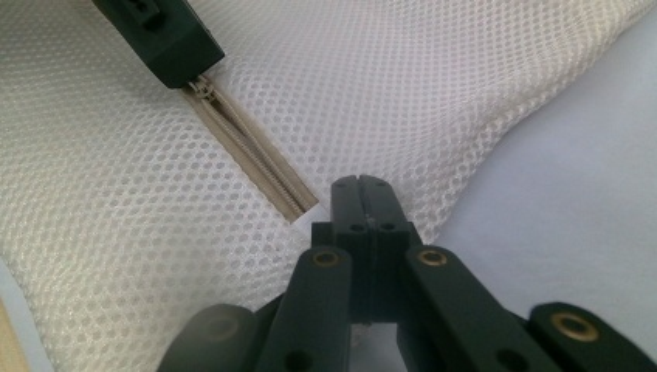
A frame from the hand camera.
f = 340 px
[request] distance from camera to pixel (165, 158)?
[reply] It's 101 mm away.
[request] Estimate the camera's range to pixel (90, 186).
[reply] Approximately 98 mm.
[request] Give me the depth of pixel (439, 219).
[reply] That's 95 mm.
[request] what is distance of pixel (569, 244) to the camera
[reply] Roughly 121 mm.
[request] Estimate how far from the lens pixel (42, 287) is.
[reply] The camera is 86 mm from pixel (42, 287).
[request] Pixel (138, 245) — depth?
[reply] 89 mm, roughly.
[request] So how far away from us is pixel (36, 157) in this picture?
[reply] I'd say 106 mm.
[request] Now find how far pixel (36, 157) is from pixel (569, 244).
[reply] Looks like 183 mm.
